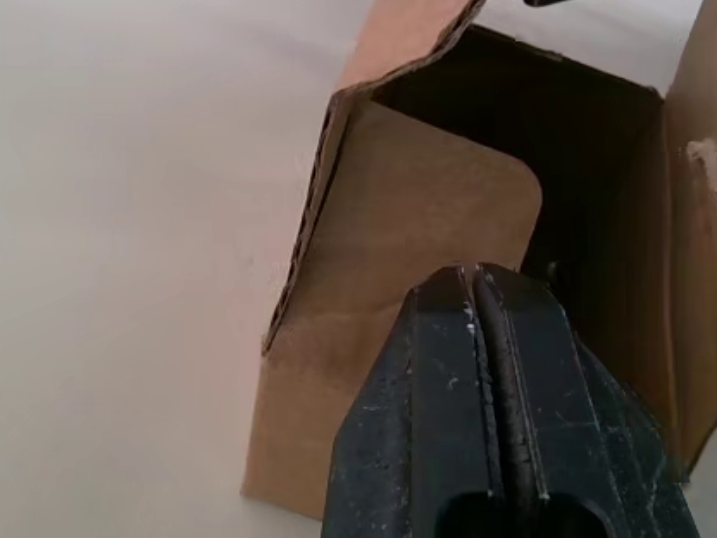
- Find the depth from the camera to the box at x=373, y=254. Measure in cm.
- 11.2cm or so.
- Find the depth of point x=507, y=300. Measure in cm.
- 7.6cm or so.
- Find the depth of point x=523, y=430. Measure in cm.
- 6.1cm or so.
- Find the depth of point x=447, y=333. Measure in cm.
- 7.2cm or so.
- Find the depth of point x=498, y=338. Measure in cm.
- 7.2cm or so.
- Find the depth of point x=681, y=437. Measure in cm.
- 9.6cm or so.
